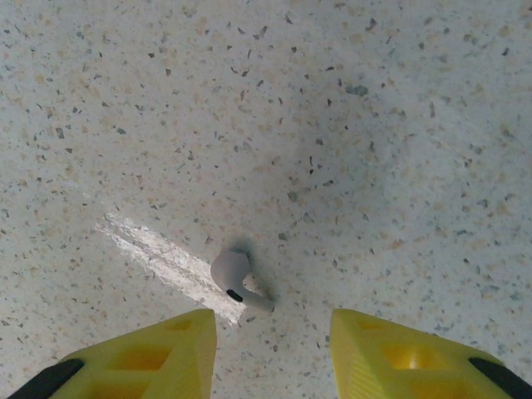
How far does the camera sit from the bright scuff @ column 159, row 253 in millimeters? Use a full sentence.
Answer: From where the picture was taken, the bright scuff @ column 159, row 253 is about 144 millimeters away.
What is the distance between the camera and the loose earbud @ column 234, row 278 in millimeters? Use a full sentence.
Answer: From the lens, the loose earbud @ column 234, row 278 is about 131 millimeters away.
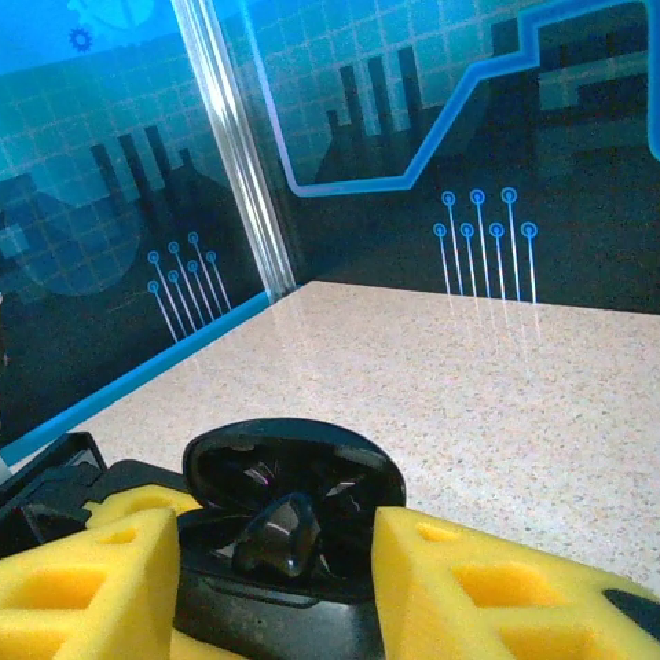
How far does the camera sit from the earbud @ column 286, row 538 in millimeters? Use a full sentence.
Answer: From where the picture was taken, the earbud @ column 286, row 538 is about 94 millimeters away.
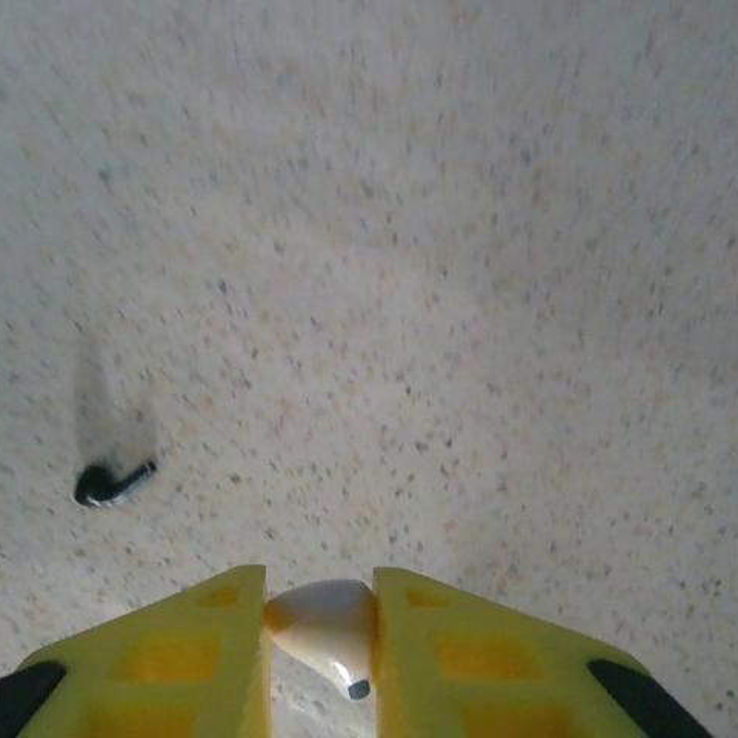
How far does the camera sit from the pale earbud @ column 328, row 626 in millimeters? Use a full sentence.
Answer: From where the picture was taken, the pale earbud @ column 328, row 626 is about 81 millimeters away.
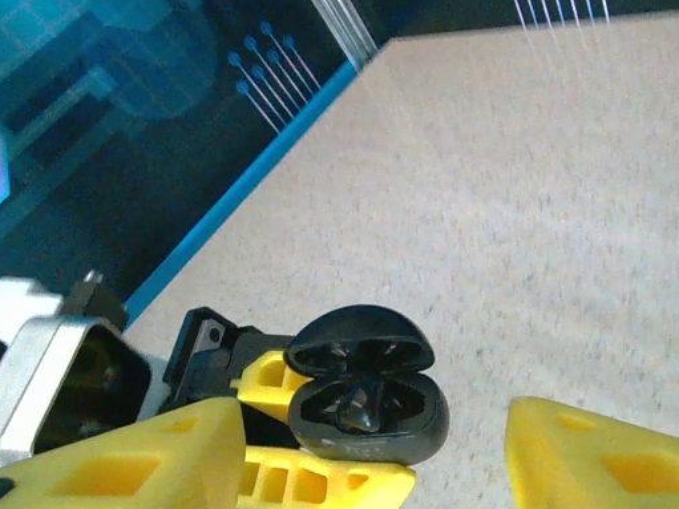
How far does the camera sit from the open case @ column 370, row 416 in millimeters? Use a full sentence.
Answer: From where the picture was taken, the open case @ column 370, row 416 is about 142 millimeters away.
